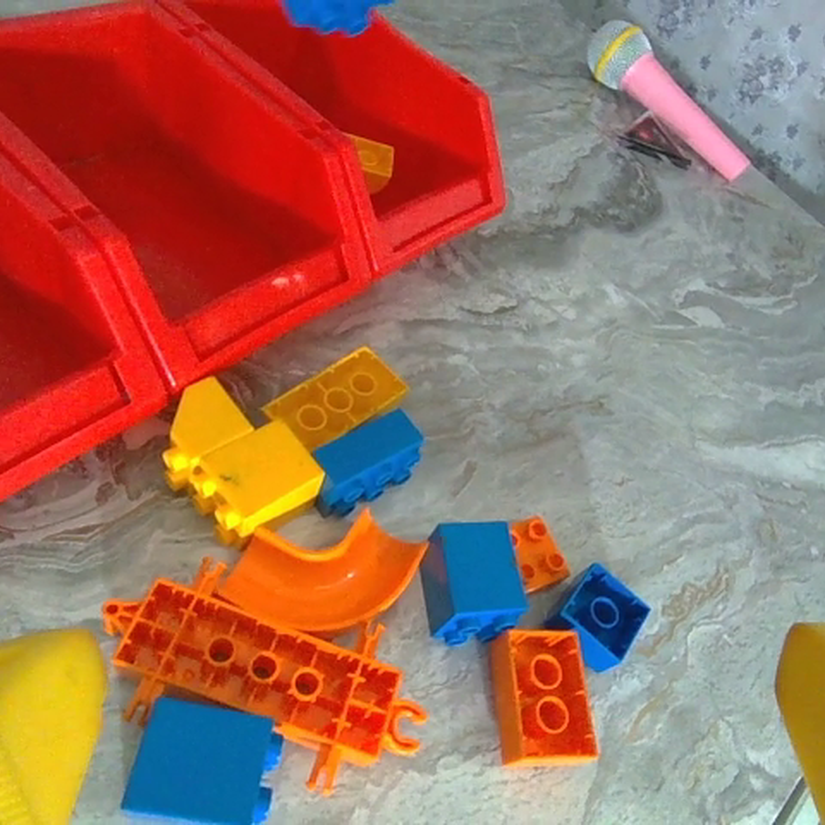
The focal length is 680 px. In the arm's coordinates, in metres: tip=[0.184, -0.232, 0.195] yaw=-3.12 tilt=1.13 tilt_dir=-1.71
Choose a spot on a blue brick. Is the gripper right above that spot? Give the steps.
Blue brick: pixel (475, 581)
Going straight down, the gripper lands at: (277, 820)
Error right in the picture ≈ 0.063 m
Error up in the picture ≈ 0.082 m
Picture right, in the arm's axes = (cos(yaw), sin(yaw)) = (cos(-3.12), sin(-3.12)) = (-1.000, -0.022)
Picture up, in the arm's axes = (-sin(yaw), cos(yaw)) = (0.022, -1.000)
Move = error right × picture right + error up × picture up = 0.063 × (-1.000, -0.022) + 0.082 × (0.022, -1.000) = (-0.061, -0.083) m
Goal = tip + move = (0.184, -0.232) + (-0.061, -0.083) = (0.123, -0.315) m
Length of the move = √((-0.061)² + (-0.083)²) = 0.103 m
Lined up (within 0.02 m)? 0.103 ≥ 0.02, so no
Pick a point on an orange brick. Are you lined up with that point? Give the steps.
Orange brick: pixel (545, 693)
Going straight down, the gripper lands at: (277, 820)
Error right in the picture ≈ 0.098 m
Error up in the picture ≈ 0.046 m
Picture right, in the arm's axes = (cos(yaw), sin(yaw)) = (cos(-3.12), sin(-3.12)) = (-1.000, -0.022)
Picture up, in the arm's axes = (-sin(yaw), cos(yaw)) = (0.022, -1.000)
Move = error right × picture right + error up × picture up = 0.098 × (-1.000, -0.022) + 0.046 × (0.022, -1.000) = (-0.097, -0.048) m
Goal = tip + move = (0.184, -0.232) + (-0.097, -0.048) = (0.087, -0.280) m
Length of the move = √((-0.097)² + (-0.048)²) = 0.108 m
Lined up (within 0.02 m)? 0.108 ≥ 0.02, so no
